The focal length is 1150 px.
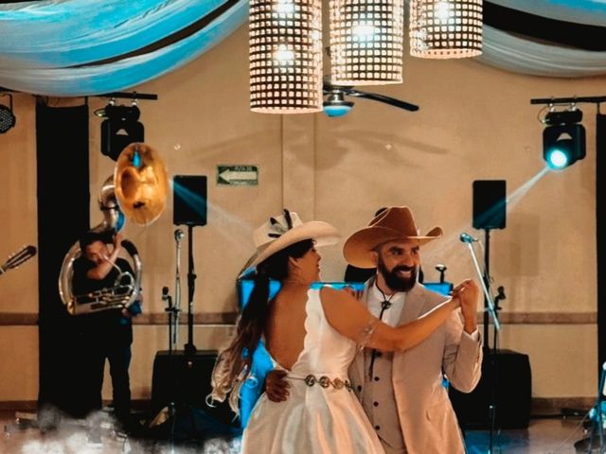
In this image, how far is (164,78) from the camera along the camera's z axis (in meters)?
9.72

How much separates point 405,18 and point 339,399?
5926 mm

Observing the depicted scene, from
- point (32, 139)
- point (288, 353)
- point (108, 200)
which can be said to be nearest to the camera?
point (288, 353)

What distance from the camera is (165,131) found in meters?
9.78

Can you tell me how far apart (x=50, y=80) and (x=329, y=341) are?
4642 millimetres

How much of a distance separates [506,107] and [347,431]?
6.44 metres

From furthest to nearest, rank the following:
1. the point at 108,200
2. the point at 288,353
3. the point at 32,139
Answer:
the point at 32,139 > the point at 108,200 > the point at 288,353

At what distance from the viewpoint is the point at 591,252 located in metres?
9.92

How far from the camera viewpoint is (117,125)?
865 cm

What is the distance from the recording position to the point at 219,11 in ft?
27.0

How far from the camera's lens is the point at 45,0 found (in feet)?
19.4

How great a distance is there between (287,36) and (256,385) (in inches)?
58.3

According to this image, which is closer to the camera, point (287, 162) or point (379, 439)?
point (379, 439)

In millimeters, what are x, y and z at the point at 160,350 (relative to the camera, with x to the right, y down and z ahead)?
(-1173, 1017, 9500)

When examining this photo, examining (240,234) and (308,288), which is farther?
(240,234)

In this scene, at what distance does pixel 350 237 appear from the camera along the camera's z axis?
13.9 feet

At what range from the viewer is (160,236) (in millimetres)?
9828

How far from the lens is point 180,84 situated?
32.1ft

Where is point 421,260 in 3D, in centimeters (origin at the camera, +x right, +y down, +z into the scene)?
(100, 28, 970)

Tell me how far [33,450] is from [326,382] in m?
4.55

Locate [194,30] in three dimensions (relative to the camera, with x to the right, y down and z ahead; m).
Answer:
(-0.78, -1.41, 8.27)

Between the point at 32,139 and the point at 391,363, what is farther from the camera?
the point at 32,139

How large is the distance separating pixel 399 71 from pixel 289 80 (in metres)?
0.36
